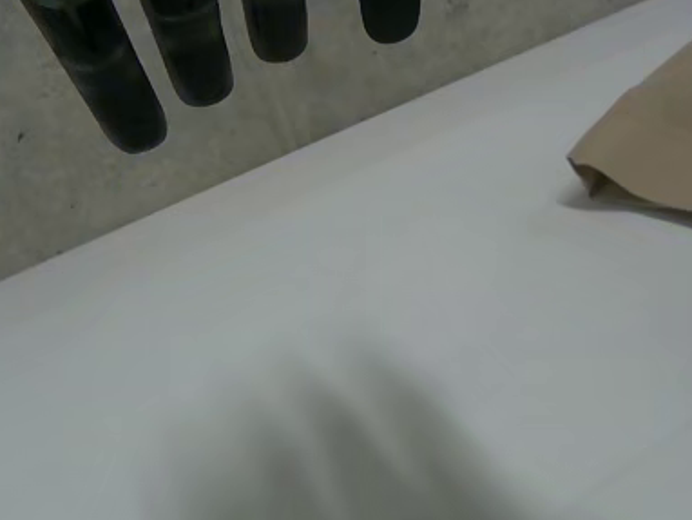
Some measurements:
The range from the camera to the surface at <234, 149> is 67 cm.
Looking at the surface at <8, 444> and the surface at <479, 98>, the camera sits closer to the surface at <8, 444>.
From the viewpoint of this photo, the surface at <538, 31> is 76 cm away.
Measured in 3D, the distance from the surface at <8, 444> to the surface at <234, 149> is 40 cm.
